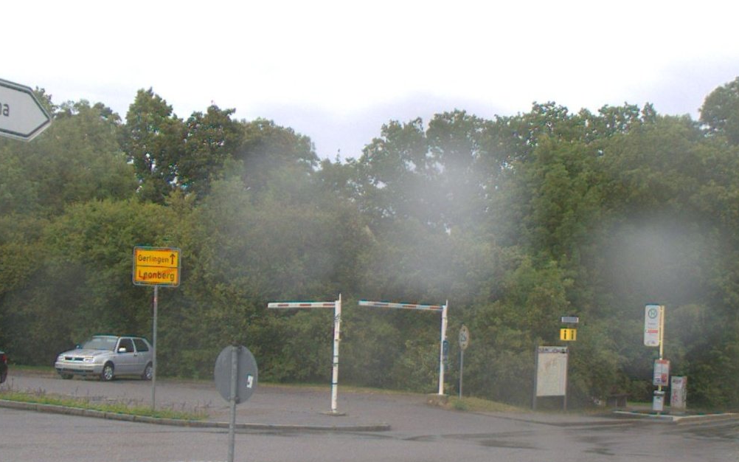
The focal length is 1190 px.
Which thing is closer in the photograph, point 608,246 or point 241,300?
point 241,300

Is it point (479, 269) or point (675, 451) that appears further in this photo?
point (479, 269)

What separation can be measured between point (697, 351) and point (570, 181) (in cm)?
1007

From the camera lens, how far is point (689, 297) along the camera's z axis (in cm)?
5894

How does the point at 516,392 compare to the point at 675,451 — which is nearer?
the point at 675,451

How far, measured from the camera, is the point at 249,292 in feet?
136

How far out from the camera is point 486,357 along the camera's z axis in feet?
128

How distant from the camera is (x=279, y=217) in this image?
136ft

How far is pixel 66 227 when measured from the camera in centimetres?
4294

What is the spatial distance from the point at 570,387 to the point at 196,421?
21.4m

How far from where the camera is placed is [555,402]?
132 feet

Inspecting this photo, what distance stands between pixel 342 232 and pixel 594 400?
10726mm

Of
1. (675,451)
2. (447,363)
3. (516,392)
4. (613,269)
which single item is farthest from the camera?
(613,269)

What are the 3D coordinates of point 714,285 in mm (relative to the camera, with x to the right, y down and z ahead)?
(16736, 2578, 58339)

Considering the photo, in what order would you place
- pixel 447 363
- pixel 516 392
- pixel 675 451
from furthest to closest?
pixel 516 392 > pixel 447 363 > pixel 675 451

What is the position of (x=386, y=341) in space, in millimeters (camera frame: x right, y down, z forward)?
(584, 3609, 40892)

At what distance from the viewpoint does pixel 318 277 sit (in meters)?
42.0

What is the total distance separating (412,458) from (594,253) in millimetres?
46698

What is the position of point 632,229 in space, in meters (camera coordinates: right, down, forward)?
(13.29, -0.07, 60.85)

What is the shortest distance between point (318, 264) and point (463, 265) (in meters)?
5.43

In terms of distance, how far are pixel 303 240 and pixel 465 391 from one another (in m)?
10.1

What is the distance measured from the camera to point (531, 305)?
134ft

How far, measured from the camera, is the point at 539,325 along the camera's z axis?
41.3 meters
